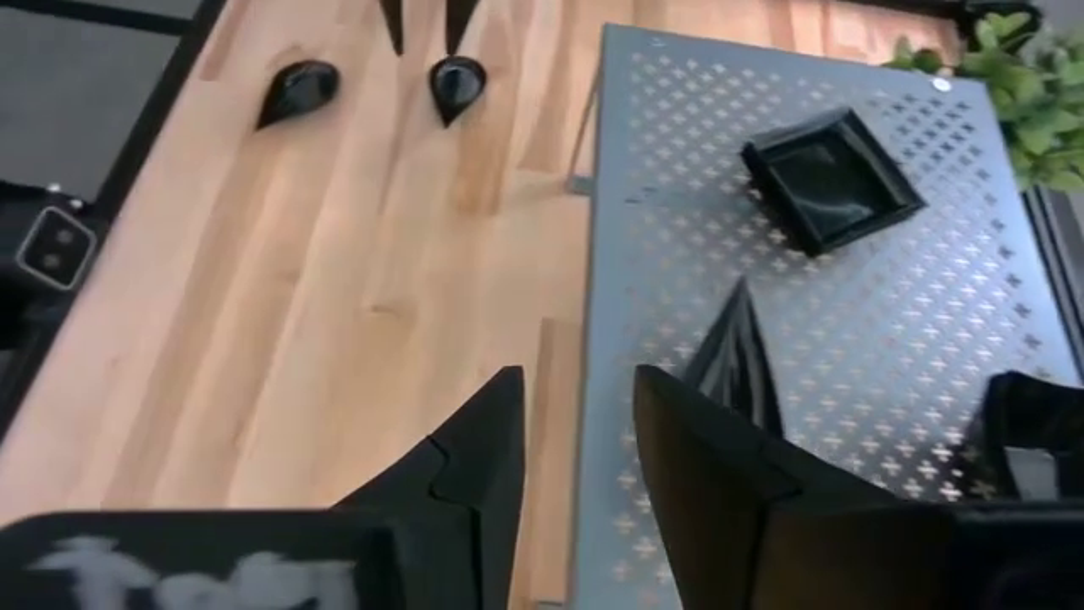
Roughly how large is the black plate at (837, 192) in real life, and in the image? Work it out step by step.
Real size ≈ 6.2 cm
Edges: (794, 125), (865, 235)
Size in the image = √((865 − 794)² + (235 − 125)²) = 131 px
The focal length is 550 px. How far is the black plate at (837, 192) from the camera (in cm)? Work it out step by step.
Depth = focal length × real size / size in the image = 550 × 6.2 / 131 = 26.0 cm
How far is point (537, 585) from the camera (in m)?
0.33
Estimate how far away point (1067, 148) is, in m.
0.36
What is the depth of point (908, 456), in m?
0.23
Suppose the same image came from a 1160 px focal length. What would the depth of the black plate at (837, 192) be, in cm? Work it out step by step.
Depth = focal length × real size / size in the image = 1160 × 6.2 / 131 = 54.9 cm
